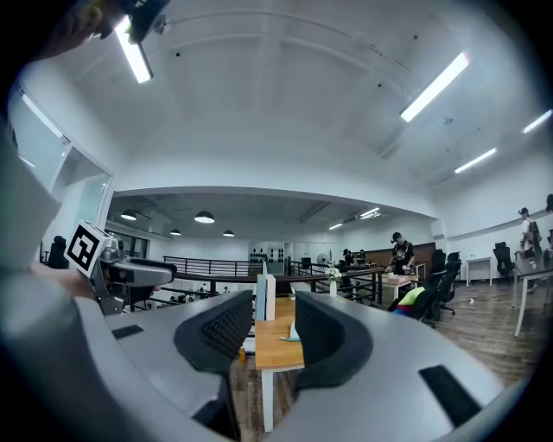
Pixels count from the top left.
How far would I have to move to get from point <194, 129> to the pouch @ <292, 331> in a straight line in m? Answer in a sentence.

A straight line from point <194, 129> to the pouch @ <292, 331> would be 2.94 meters long.

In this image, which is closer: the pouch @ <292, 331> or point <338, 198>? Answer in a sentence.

Comparing the pouch @ <292, 331> and point <338, 198>, the smaller distance from the camera belongs to the pouch @ <292, 331>.

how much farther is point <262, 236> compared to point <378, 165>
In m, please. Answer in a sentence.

The additional distance from the camera to point <262, 236>, beyond point <378, 165>, is 4.13 meters.

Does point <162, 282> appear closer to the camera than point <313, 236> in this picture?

yes

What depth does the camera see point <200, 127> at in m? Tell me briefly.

The depth of point <200, 127> is 1.74 meters.

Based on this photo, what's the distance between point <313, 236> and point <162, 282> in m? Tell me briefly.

Going straight from point <313, 236> to point <162, 282> covers 6.78 meters.

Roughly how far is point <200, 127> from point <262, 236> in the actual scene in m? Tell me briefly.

Straight-line distance, point <200, 127> to point <262, 236>: 5.22 meters.

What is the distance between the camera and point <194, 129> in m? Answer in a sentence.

In this image, the depth of point <194, 129> is roughly 1.72 meters.

